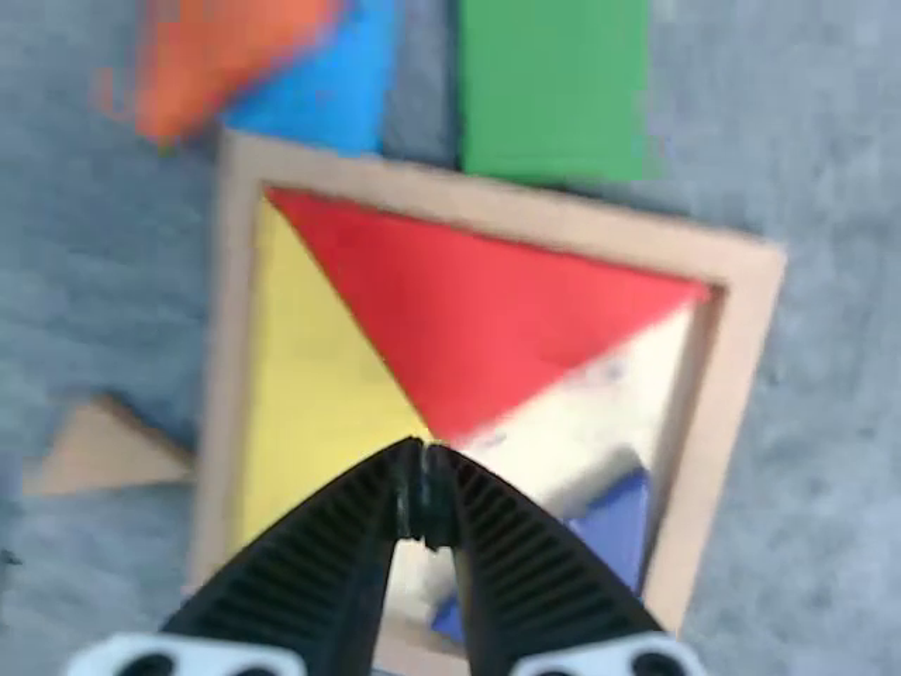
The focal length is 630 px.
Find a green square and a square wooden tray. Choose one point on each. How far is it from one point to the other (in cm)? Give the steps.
Green square: at (553, 83), depth ≈ 12.6 cm
Square wooden tray: at (494, 207), depth ≈ 13.4 cm
Gap in the image plane ≈ 2.5 cm
Depth gap = 13.4 - 12.6 = 0.8 cm
Distance = √(gap in the image plane² + depth gap²) = √(2.5² + 0.8²) = 2.6 cm
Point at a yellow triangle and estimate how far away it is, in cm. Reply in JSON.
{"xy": [303, 403], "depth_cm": 15.1}
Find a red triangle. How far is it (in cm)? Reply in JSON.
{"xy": [479, 323], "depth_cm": 13.9}
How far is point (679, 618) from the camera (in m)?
0.146
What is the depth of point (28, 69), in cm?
15.2
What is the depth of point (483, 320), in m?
0.138
